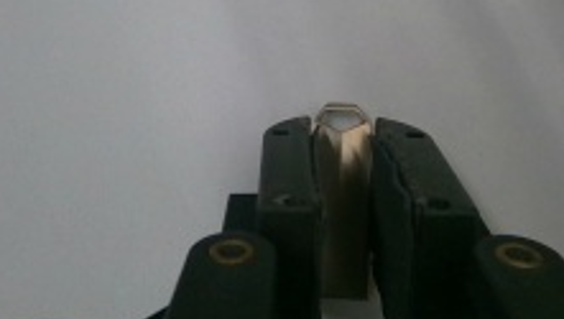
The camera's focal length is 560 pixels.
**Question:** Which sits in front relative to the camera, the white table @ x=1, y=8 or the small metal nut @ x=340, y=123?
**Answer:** The small metal nut.

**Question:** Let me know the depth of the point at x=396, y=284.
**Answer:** 7.7 cm.

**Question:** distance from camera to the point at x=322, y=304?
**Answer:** 9.2 cm.

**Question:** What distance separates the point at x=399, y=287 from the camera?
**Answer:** 7.6 cm.

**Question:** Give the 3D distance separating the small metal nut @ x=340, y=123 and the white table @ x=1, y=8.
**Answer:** 8.6 cm.

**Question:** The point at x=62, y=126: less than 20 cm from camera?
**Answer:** Yes.

